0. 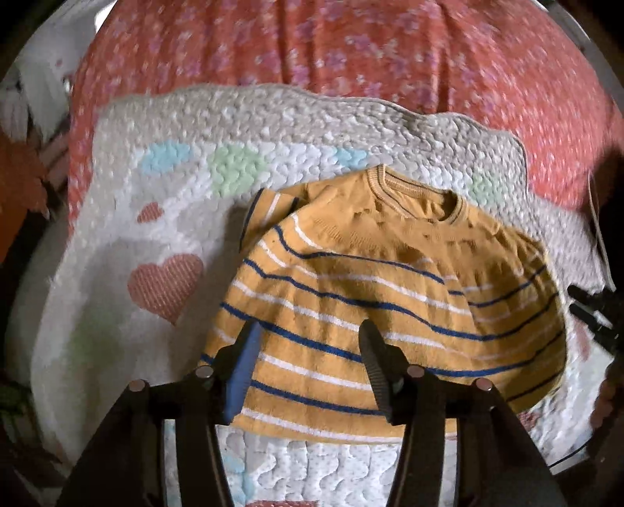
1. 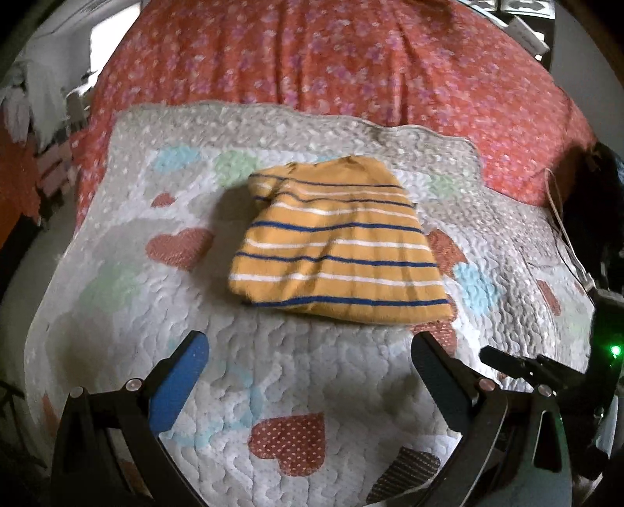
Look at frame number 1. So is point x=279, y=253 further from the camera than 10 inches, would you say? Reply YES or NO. NO.
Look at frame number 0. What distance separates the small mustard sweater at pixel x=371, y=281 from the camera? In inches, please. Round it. Roughly 7 inches.
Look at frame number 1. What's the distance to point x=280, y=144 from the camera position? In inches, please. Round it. Roughly 15 inches.
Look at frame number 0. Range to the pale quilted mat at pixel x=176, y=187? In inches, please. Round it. Roughly 12 inches.
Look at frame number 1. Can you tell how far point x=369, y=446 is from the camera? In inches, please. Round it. Roughly 5 inches.
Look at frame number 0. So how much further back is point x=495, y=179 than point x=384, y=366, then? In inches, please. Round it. Roughly 10 inches.
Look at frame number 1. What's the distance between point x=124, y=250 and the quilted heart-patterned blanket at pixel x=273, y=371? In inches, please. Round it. Roughly 10 inches.
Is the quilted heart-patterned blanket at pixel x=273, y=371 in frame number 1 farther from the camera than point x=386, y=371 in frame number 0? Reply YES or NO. YES.
